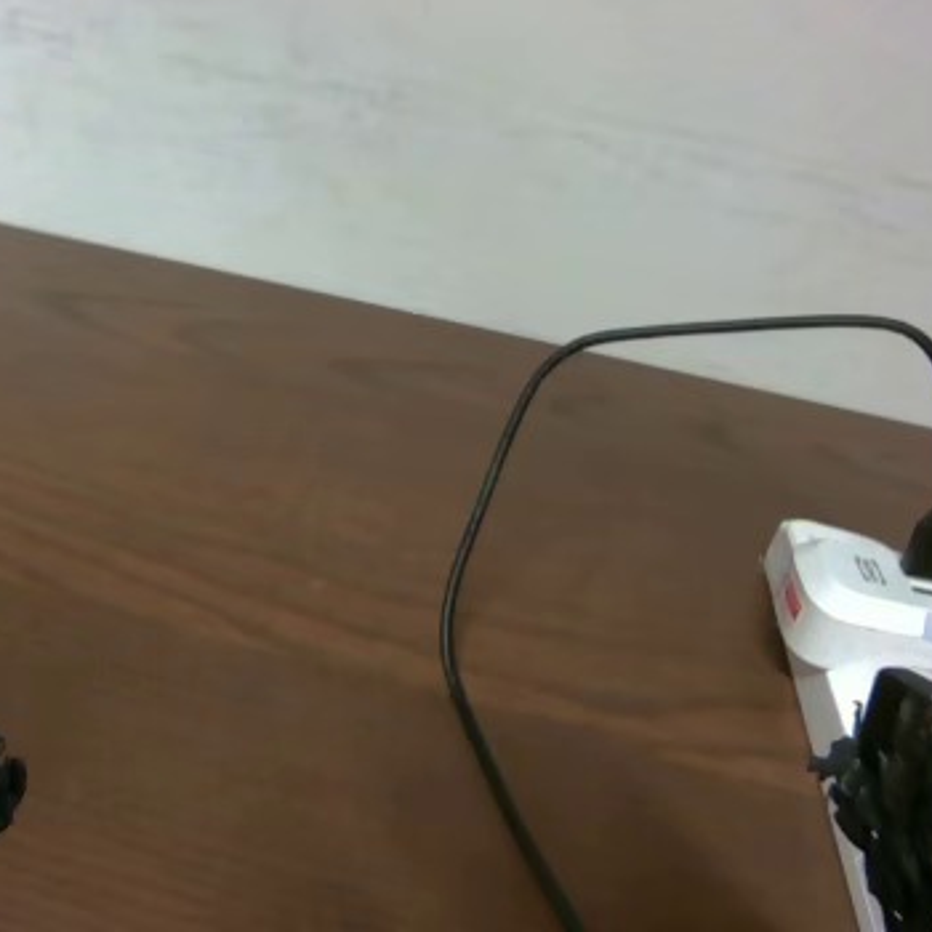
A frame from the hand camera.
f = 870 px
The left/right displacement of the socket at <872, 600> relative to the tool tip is 6.8 inches right.
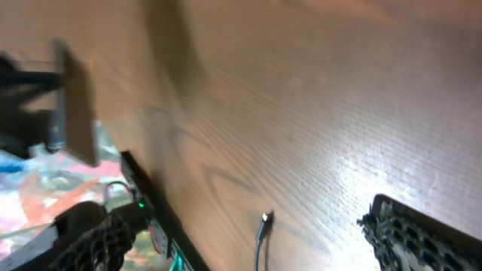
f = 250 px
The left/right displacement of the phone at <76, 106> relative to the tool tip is 9.1 inches left.
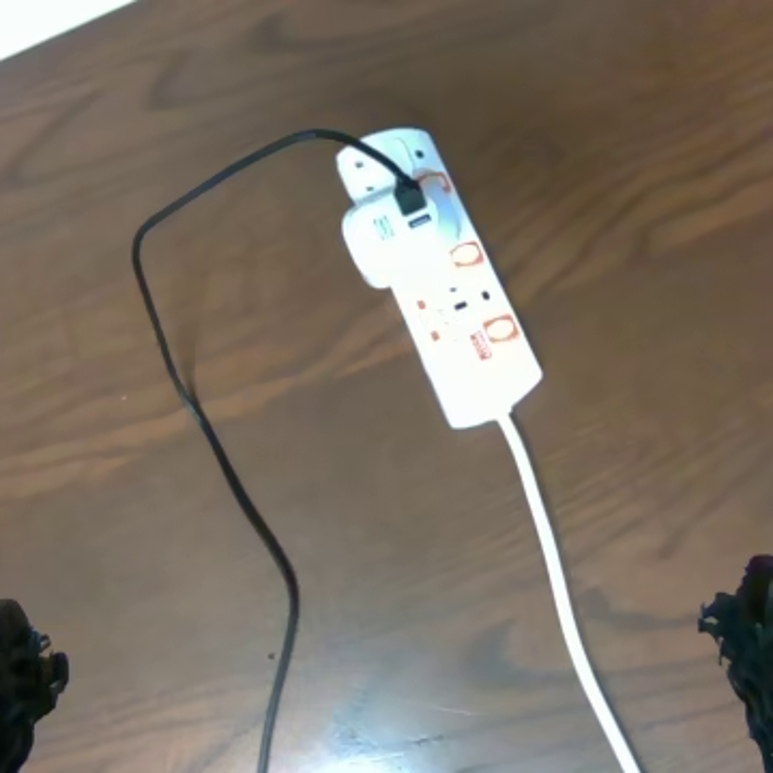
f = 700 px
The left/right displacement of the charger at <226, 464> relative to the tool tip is 3.6 inches left.
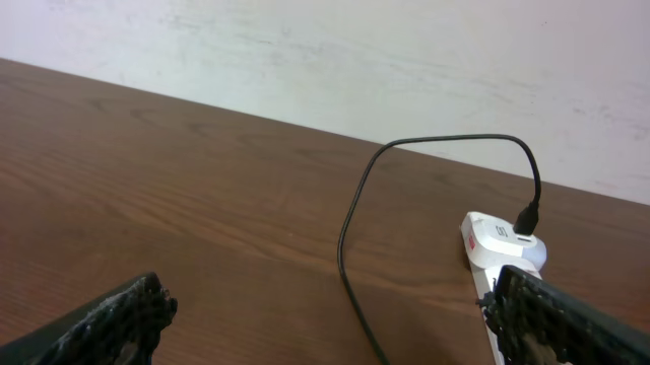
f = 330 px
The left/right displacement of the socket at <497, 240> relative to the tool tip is 6.7 inches right.
